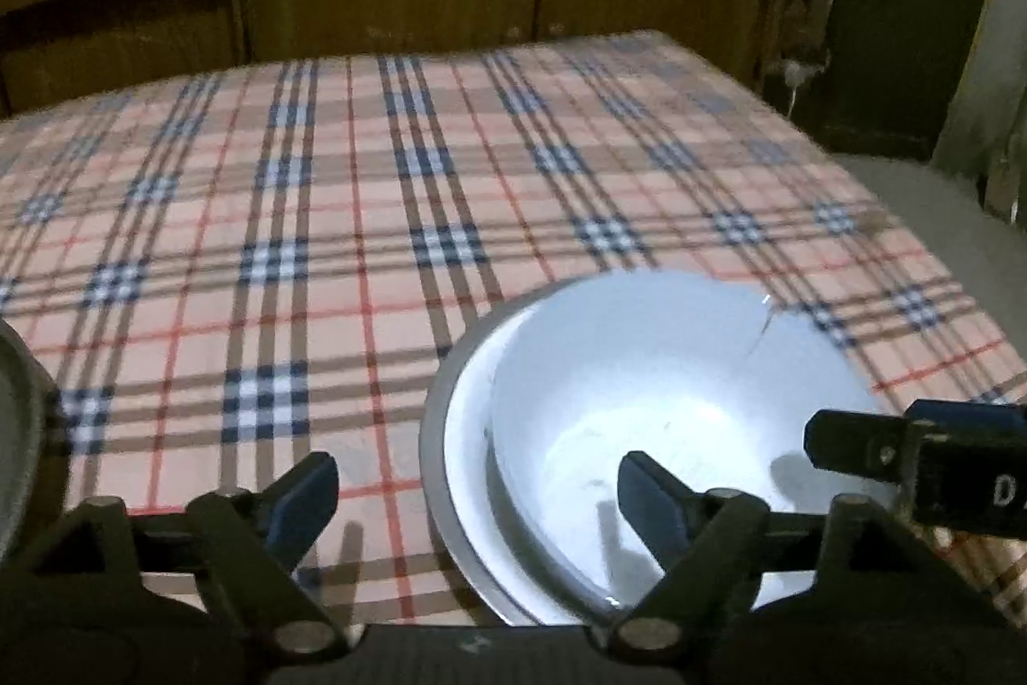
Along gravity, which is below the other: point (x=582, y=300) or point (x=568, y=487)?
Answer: point (x=568, y=487)
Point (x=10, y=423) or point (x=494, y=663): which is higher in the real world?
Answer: point (x=494, y=663)
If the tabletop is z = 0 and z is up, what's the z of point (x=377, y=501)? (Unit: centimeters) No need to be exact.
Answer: approx. 0 cm
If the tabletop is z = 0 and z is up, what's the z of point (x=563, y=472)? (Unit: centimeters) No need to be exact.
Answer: approx. 5 cm
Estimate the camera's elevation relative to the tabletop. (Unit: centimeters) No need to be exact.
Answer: approx. 20 cm
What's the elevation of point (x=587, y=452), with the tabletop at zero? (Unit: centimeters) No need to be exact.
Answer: approx. 5 cm
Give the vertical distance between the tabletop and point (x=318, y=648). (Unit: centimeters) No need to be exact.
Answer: approx. 14 cm
